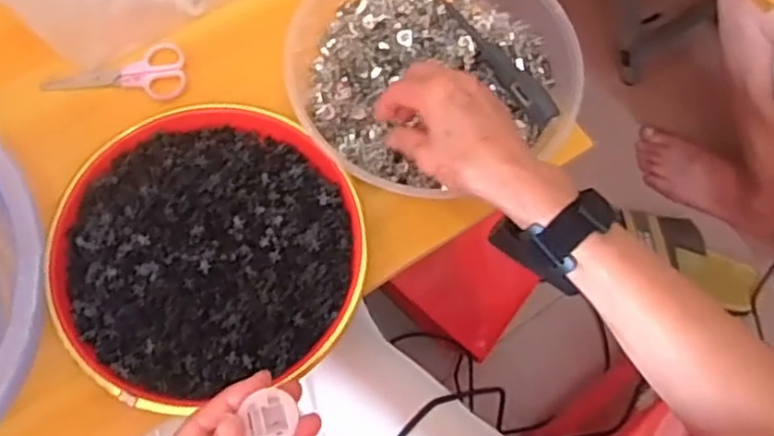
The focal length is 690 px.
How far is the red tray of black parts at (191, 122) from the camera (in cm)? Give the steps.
Endpoints: (45, 259), (368, 259)
True span ≈ 23.4 cm
Span in the image = 368 - 45 = 323 px
Depth = focal length × true span / span in the image = 690 × 23.4 / 323 = 50.0 cm
